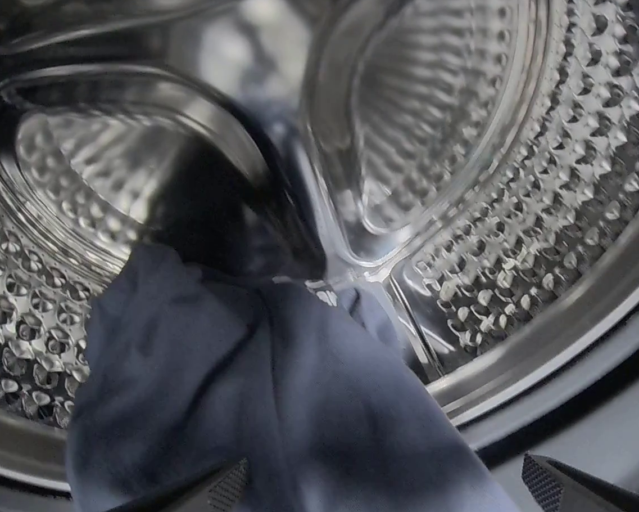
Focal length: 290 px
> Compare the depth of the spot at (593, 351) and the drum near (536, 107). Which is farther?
the drum near (536, 107)
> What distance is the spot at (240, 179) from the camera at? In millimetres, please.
about 256 millimeters
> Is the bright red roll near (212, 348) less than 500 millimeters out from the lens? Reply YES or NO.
I can't see the bright red roll here.
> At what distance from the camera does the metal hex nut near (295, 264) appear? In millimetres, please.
There isn't a metal hex nut in this view.
